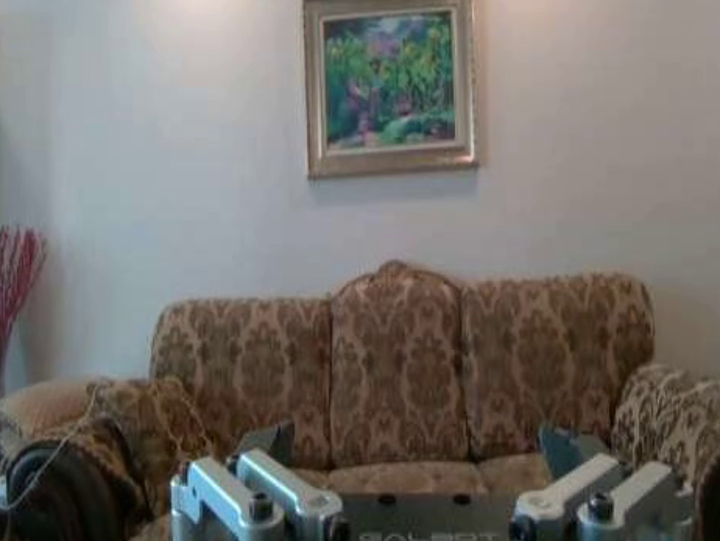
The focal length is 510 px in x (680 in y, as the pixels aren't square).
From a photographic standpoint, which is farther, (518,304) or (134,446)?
(518,304)

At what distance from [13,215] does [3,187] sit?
11.2 centimetres

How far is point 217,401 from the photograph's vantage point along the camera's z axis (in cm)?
198.6

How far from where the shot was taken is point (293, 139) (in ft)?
7.726

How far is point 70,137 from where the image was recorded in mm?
2458

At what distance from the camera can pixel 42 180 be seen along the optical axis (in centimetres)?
246.3

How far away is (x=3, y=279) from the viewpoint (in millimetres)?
2376

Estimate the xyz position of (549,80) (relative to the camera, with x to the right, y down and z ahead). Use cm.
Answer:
(86.0, -64.5, 225.0)

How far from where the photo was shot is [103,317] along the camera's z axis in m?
2.409

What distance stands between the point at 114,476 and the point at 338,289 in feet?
3.565

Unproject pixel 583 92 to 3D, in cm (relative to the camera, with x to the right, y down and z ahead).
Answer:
(101.1, -60.1, 223.2)

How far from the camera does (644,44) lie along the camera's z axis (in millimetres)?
2209

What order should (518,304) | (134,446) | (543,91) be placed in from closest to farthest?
(134,446) < (518,304) < (543,91)

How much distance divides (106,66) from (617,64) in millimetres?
2369

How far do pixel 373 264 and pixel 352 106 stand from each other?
1.805ft

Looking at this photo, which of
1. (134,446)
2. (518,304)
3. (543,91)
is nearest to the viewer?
(134,446)

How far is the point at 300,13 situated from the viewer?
2.370m

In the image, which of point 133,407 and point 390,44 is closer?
point 133,407

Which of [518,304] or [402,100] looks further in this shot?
[402,100]

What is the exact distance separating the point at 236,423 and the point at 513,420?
104.7cm

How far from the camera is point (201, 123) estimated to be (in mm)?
2397

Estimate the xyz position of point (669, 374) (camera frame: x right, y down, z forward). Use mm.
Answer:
(1055, 267, 1664)

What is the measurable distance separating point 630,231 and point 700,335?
45.6cm
